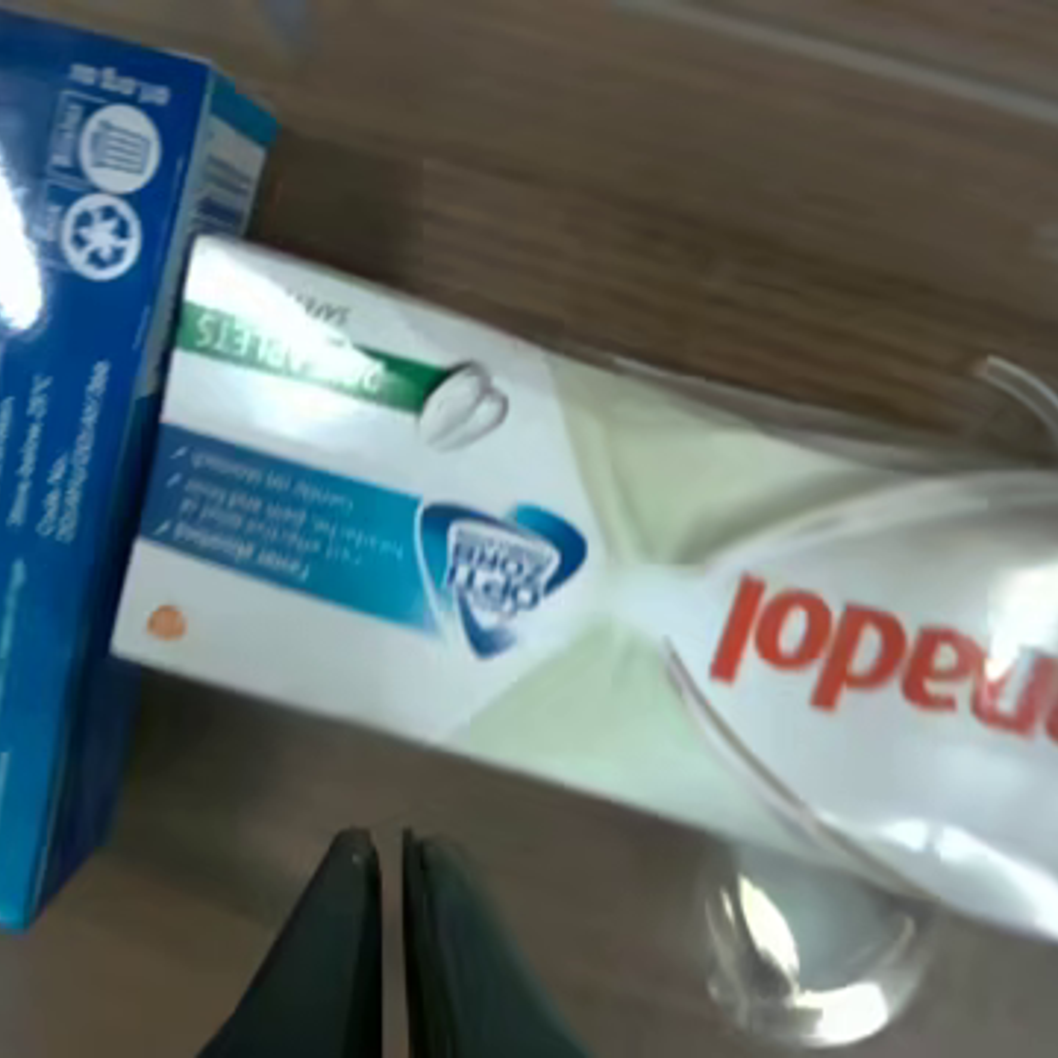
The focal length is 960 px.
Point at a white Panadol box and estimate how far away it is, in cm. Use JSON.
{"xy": [877, 650], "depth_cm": 9.9}
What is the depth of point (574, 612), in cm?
10.3
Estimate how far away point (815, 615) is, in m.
0.099
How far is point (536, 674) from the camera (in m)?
0.105
